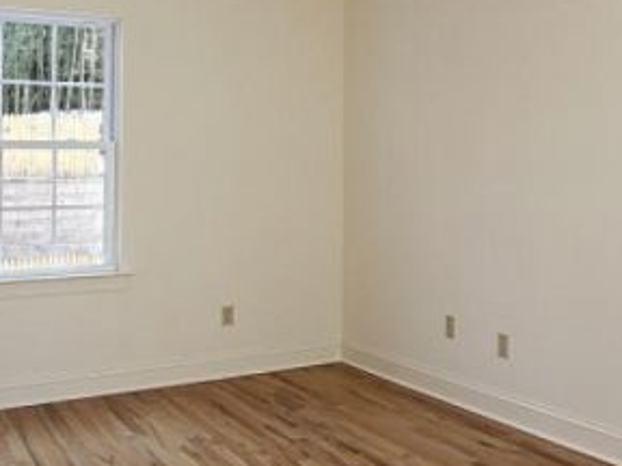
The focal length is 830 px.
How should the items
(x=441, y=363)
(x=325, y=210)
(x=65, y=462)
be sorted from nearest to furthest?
(x=65, y=462)
(x=441, y=363)
(x=325, y=210)

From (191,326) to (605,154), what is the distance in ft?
8.86

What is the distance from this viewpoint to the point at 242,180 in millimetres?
5211

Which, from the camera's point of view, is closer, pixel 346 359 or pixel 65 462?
pixel 65 462

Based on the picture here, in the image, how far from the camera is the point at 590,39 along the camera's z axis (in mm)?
3574

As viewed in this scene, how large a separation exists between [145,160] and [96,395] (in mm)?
1368

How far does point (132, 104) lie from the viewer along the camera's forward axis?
4849 mm

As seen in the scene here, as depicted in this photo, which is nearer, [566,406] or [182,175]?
[566,406]

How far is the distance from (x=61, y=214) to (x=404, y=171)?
6.59ft

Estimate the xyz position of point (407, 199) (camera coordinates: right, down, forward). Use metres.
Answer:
(0.57, -0.20, 4.89)

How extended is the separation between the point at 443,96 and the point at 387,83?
1.91 feet

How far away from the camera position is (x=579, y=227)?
12.1ft

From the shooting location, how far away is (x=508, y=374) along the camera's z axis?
4141 mm

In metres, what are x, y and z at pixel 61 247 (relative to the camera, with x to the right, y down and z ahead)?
(-1.43, 0.08, 4.85)

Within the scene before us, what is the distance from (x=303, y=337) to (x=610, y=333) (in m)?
2.34

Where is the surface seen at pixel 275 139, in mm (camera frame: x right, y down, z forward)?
(-225, -603, 5293)

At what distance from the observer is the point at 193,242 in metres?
5.09

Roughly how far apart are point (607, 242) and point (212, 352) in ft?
8.44

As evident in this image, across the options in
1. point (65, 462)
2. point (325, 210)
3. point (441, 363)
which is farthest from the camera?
point (325, 210)

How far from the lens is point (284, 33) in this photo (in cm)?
527

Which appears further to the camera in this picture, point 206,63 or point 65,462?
point 206,63

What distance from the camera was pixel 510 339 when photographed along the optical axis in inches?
162
